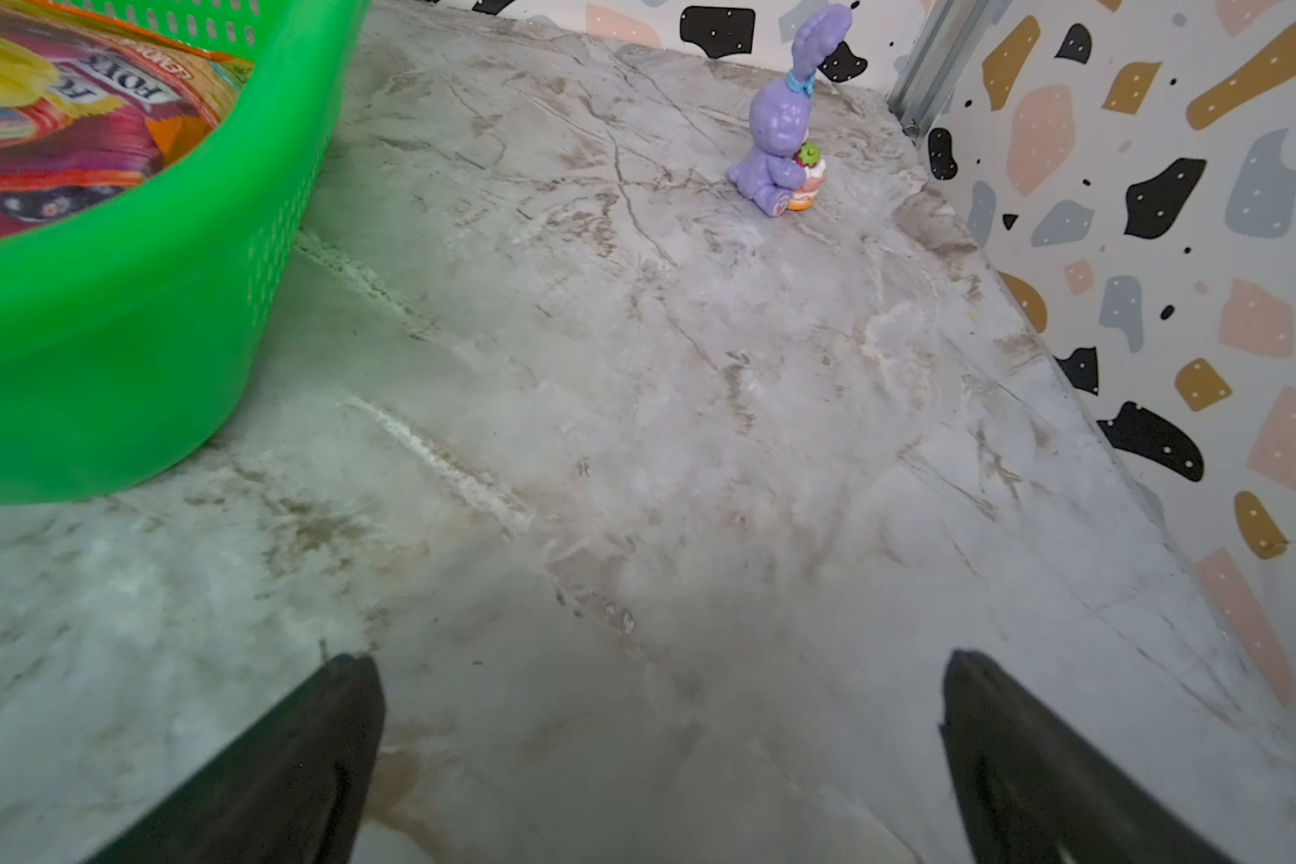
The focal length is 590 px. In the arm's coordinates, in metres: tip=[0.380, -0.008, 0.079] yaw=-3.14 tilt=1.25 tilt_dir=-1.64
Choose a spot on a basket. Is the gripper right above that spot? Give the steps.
Basket: pixel (34, 311)
Where the gripper would land: (608, 776)
Gap right in the image ≈ -0.095 m
Gap up in the image ≈ 0.028 m
Image right, in the arm's axes = (cos(yaw), sin(yaw)) = (cos(-3.14), sin(-3.14)) = (-1.000, -0.002)
Image up, in the arm's axes = (-sin(yaw), cos(yaw)) = (0.002, -1.000)
Move = gap right * image right + gap up * image up = -0.095 * (-1.000, -0.002) + 0.028 * (0.002, -1.000) = (0.095, -0.028) m
Goal = tip + move = (0.380, -0.008) + (0.095, -0.028) = (0.475, -0.036) m
Distance to move = sqrt(0.095^2 + (-0.028)^2) = 0.099 m
Lined up (within 0.02 m)? 0.099 >= 0.02, so no
